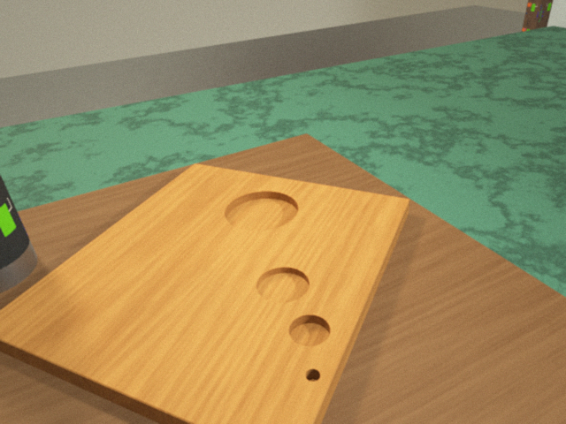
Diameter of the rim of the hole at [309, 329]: 2.0 centimetres
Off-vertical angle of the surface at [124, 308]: 90°
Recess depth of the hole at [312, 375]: 0.7 centimetres
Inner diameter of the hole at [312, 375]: 0.6 centimetres
